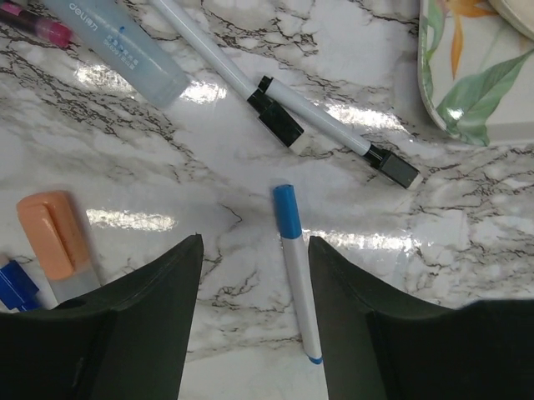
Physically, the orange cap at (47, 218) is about 4.6 cm in length.
